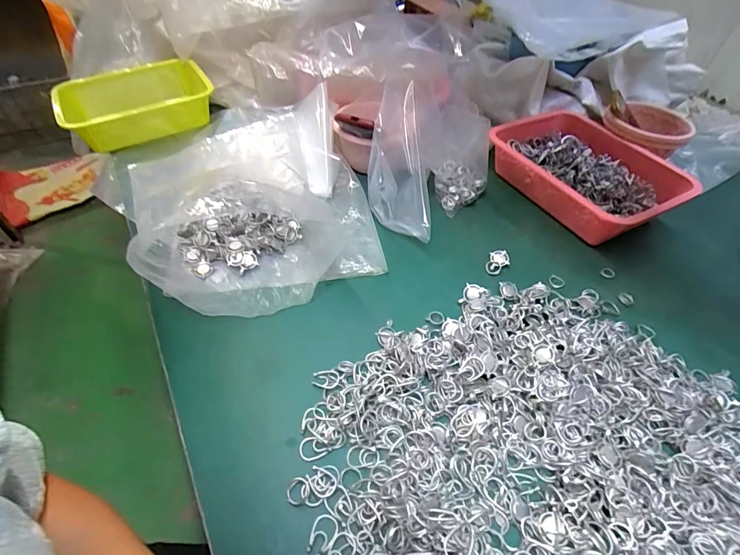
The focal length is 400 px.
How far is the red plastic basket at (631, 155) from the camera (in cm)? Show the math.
Opposite edges: (492, 128), (656, 217)
Actual span ≈ 33.3 cm
Span in the image = √((656 - 492)² + (217 - 128)²) = 187 px
Distance from the camera = focal length · actual span / span in the image = 400 · 33.3 / 187 = 71.2 cm
